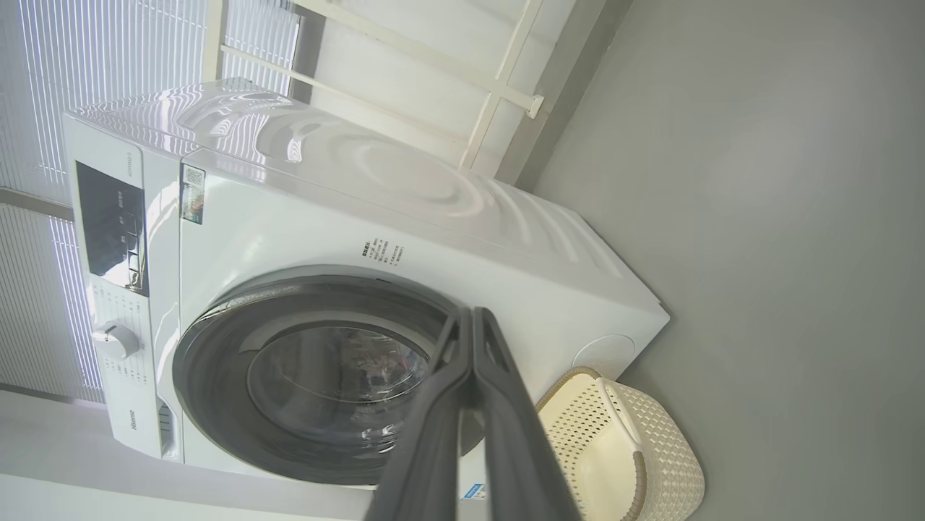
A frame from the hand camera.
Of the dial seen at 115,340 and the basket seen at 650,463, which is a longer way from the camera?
the dial
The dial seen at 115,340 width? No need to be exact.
6 centimeters
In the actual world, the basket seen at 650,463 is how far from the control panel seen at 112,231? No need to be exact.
69 centimeters
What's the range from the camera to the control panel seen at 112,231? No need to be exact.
41 centimeters
